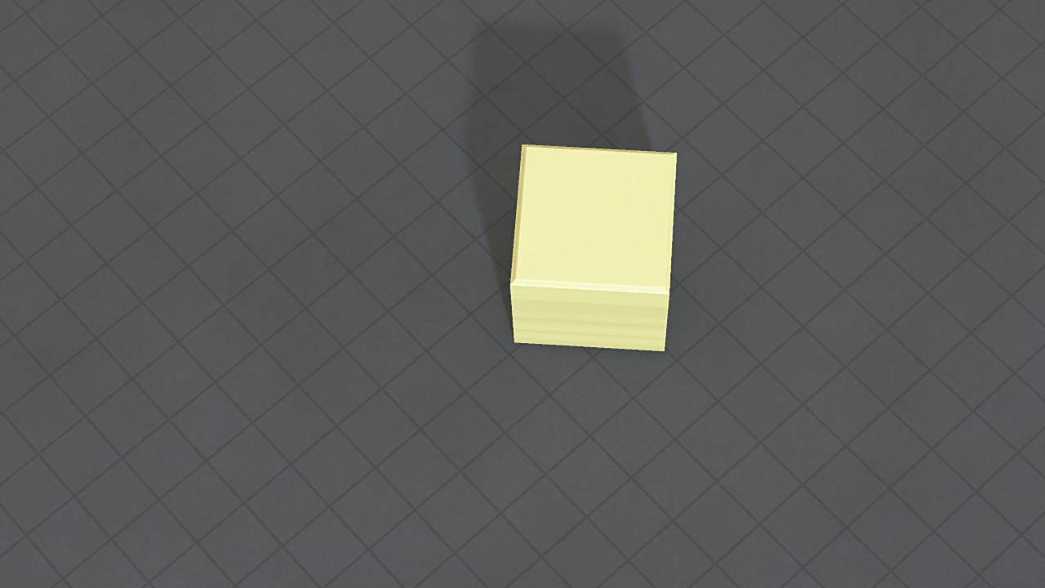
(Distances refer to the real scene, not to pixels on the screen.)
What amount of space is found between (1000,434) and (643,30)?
104mm

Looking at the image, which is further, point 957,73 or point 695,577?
point 957,73

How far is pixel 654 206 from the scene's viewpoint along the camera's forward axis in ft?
1.263

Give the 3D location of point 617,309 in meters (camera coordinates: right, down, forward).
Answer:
(0.017, 0.003, 0.387)

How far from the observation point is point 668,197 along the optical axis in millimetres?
386

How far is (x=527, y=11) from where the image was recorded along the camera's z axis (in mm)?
433

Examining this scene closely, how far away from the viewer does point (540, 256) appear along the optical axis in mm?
382

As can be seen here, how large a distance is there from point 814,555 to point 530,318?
2.54 inches

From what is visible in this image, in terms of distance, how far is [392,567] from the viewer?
1.273 ft

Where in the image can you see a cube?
[593, 247]

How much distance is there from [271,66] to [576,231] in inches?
3.18

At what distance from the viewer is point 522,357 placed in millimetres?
403

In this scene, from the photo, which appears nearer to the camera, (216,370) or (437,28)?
(216,370)

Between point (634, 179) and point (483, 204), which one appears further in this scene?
point (483, 204)

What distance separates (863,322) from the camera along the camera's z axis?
405 mm

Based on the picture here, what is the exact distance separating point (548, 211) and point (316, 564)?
7.4 centimetres

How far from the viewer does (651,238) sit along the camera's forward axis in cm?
38.2

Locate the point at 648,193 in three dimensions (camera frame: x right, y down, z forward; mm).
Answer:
(22, -17, 386)
